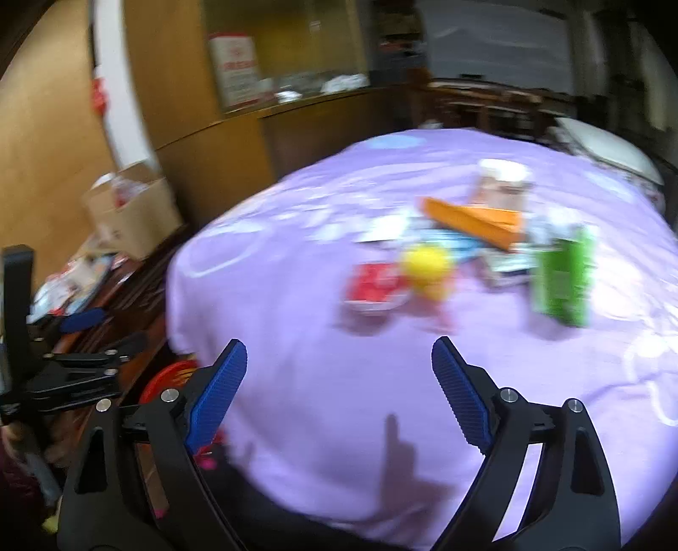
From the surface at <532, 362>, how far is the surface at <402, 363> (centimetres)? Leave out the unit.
10.5
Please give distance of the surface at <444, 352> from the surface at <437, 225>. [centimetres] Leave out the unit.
17.9
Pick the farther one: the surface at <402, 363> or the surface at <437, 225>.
surface at <437, 225>
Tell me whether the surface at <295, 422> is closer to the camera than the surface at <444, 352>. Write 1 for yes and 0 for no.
0
